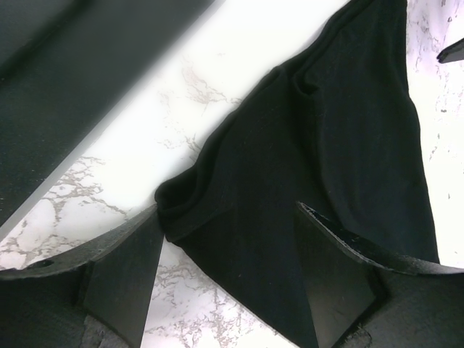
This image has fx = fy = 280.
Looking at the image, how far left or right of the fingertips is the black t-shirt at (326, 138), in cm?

Right 7.1 cm.

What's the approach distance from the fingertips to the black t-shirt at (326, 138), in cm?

7.0 cm.

